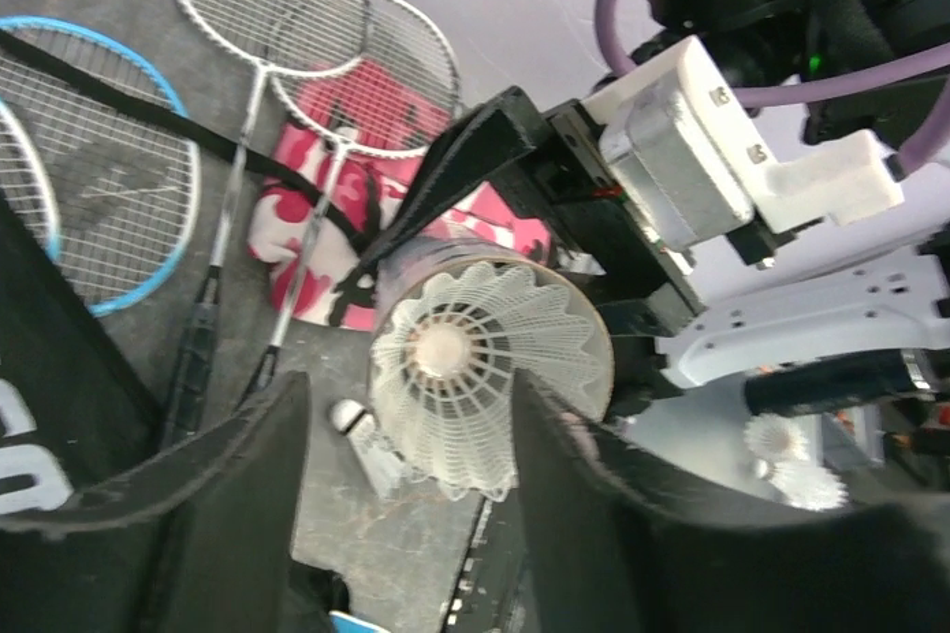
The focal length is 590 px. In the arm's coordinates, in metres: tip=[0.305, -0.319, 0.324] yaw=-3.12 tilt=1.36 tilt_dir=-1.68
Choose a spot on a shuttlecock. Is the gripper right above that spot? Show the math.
Shuttlecock: pixel (375, 468)
Spot straight below the gripper: (386, 391)
Error right in the picture ≈ 0.158 m
Error up in the picture ≈ 0.040 m (measured parallel to the ground, though from here the point appears below the landing spot)
Picture right, in the arm's axes = (cos(yaw), sin(yaw)) = (cos(-3.12), sin(-3.12)) = (-1.000, -0.022)
Picture up, in the arm's axes = (-sin(yaw), cos(yaw)) = (0.022, -1.000)
Move = error right × picture right + error up × picture up = 0.158 × (-1.000, -0.022) + 0.040 × (0.022, -1.000) = (-0.157, -0.043) m
Goal = tip + move = (0.305, -0.319) + (-0.157, -0.043) = (0.148, -0.362) m
Length of the move = √((-0.157)² + (-0.043)²) = 0.163 m
Lined up (within 0.02 m)? 0.163 ≥ 0.02, so no
